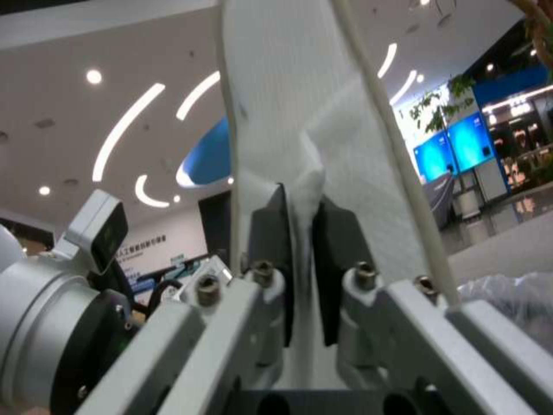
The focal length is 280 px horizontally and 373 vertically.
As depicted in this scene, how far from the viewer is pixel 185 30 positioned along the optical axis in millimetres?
3133

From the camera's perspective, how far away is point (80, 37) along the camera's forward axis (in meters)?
2.785

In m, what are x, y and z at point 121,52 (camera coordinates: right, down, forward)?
(-1.717, -1.291, 3.059)

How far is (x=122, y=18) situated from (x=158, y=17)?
0.345 metres

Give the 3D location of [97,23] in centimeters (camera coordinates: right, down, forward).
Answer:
(-181.3, -139.9, 279.1)

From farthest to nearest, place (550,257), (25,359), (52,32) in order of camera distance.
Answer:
1. (52,32)
2. (550,257)
3. (25,359)

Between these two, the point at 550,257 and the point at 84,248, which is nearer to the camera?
the point at 84,248

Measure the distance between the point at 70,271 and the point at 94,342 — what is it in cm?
4.3

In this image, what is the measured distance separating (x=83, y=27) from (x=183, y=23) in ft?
3.159

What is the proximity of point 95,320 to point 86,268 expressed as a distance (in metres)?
0.043

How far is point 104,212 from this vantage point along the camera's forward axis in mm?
205

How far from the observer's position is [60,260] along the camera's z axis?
182 mm

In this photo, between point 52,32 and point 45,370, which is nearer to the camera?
point 45,370

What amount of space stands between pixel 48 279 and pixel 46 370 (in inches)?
1.54

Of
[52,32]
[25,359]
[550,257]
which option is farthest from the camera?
[52,32]

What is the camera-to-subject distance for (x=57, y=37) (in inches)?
106.31

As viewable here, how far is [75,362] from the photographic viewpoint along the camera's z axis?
0.163 metres

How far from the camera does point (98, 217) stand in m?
0.202

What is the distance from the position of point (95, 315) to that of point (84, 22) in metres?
3.485

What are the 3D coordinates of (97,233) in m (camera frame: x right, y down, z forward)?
(-0.127, 0.014, 0.196)

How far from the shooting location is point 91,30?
9.098 ft

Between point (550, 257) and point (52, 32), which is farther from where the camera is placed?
point (52, 32)

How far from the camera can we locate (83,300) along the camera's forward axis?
16.9 centimetres
